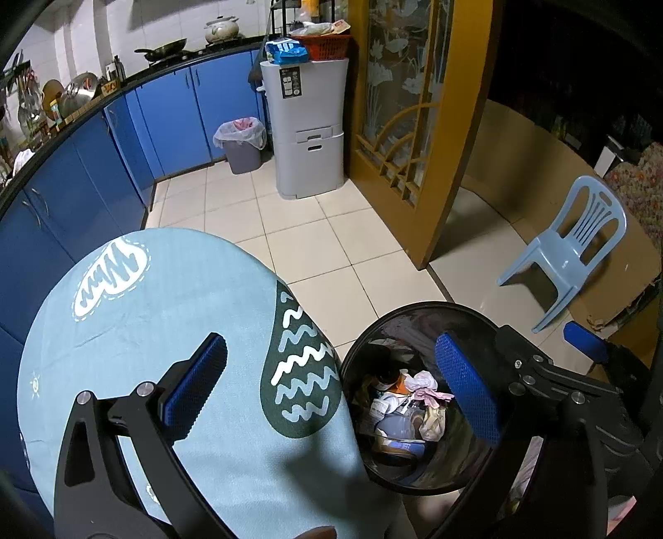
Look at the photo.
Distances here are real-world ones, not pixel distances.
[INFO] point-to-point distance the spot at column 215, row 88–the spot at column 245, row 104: 22.9 cm
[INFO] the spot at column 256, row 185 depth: 136.2 cm
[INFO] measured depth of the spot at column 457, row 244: 104.5 cm
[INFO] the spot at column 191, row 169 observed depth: 150.1 cm
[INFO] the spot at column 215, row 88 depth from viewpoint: 113.2 cm
